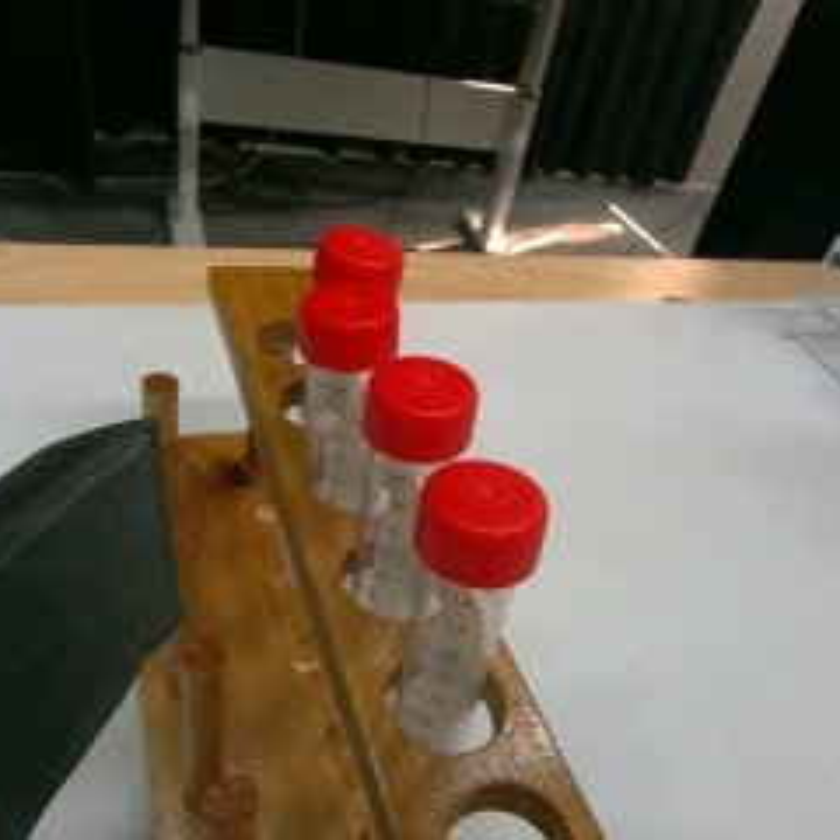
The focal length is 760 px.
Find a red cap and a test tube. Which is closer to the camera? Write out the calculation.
Red cap: pixel (484, 509), depth: about 11.9 cm
Test tube: pixel (425, 390), depth: about 13.9 cm
Compare the depths: 11.9 < 13.9
Closer: red cap
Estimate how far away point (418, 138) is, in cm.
177.3
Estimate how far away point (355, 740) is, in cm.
13.8
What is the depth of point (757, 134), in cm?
150.3
